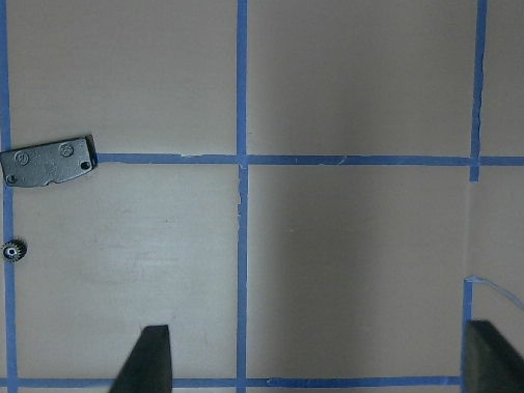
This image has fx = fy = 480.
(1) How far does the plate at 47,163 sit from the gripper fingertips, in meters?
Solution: roughly 0.406 m
